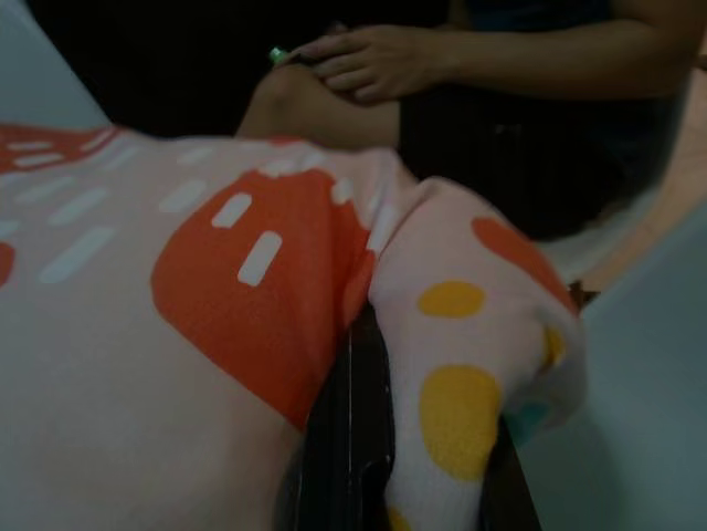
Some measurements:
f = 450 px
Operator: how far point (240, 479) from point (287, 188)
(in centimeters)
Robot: Just about 7.1 centimeters.
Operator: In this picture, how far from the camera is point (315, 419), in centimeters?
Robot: That's 7.3 centimeters.
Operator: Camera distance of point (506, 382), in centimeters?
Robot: Estimated at 6.8 centimeters.
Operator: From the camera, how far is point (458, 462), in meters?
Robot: 0.059 meters or so.
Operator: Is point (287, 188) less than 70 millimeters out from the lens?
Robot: no
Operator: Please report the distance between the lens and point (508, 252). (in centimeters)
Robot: The camera is 9.8 centimeters from point (508, 252).
